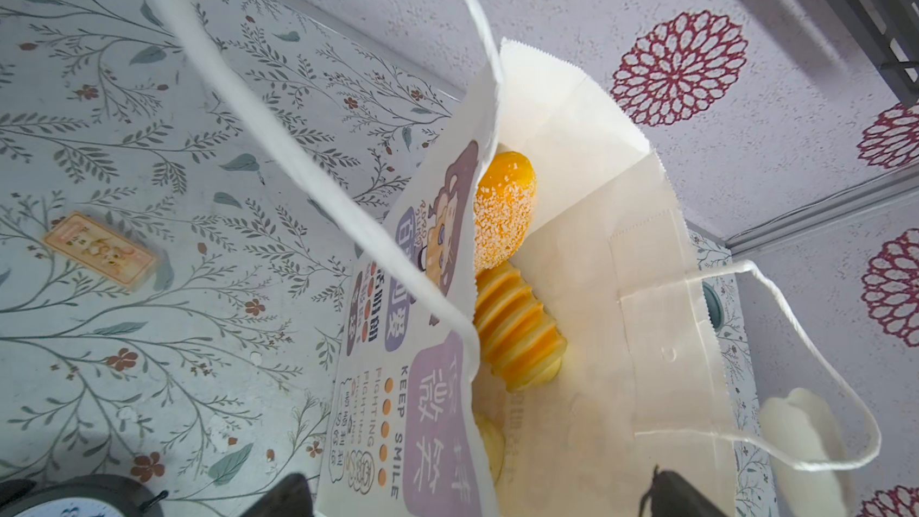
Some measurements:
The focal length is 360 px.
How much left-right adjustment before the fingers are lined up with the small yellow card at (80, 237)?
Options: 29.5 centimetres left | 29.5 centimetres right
29.5 centimetres left
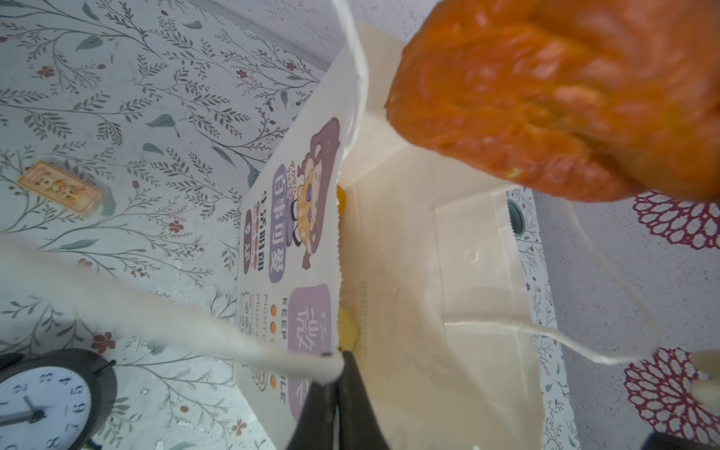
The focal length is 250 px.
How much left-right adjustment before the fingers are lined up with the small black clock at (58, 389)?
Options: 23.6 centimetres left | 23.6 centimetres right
23.6 centimetres left
